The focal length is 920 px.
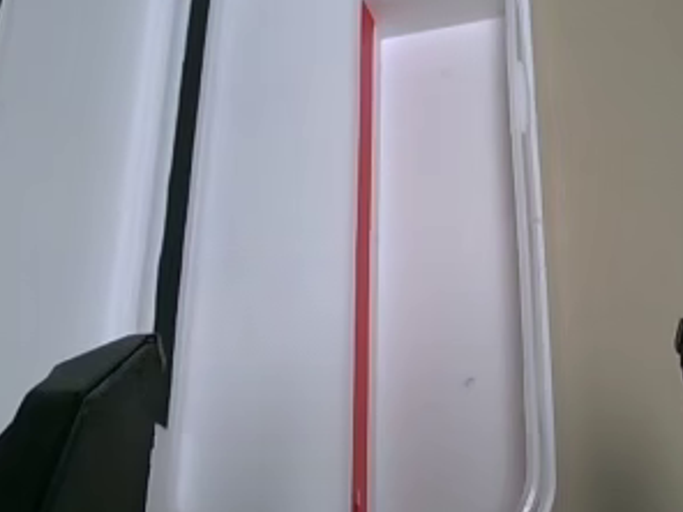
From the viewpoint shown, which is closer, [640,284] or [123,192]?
[640,284]

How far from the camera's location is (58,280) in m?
0.201

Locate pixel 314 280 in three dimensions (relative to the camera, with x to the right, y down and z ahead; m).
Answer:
(-0.006, 0.006, 0.208)

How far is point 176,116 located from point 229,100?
0.015 m

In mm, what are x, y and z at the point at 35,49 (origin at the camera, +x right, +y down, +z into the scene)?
(-71, -47, 215)

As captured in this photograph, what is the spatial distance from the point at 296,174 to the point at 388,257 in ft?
0.107

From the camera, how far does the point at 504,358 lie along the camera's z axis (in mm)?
189

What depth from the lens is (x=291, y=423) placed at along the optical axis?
0.195 meters

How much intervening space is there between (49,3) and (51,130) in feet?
0.107

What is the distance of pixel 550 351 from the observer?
0.191 meters

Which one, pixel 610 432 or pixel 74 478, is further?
pixel 610 432

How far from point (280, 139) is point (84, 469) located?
144 mm

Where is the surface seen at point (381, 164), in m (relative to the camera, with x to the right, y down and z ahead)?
(0.010, -0.021, 0.220)

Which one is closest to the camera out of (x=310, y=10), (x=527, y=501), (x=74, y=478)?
(x=74, y=478)

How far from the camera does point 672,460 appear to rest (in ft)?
0.574

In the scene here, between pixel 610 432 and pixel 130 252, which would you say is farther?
pixel 130 252

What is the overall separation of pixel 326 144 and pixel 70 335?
0.075 meters

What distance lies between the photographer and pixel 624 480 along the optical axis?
176 mm

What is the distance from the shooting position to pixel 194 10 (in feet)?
0.821

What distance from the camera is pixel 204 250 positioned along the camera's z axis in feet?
0.720

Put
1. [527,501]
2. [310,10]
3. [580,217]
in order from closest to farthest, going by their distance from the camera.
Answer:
1. [527,501]
2. [580,217]
3. [310,10]

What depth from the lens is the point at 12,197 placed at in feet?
0.653

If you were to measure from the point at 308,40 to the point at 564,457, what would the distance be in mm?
125
